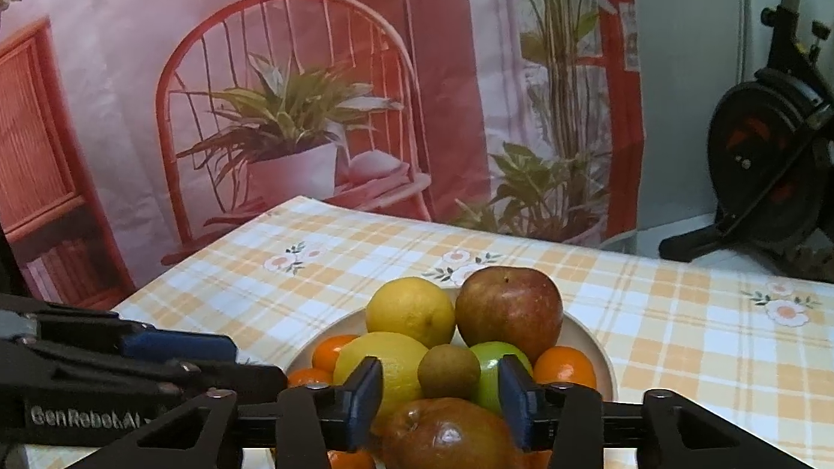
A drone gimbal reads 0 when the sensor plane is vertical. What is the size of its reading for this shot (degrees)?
25°
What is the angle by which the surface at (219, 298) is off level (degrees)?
0°
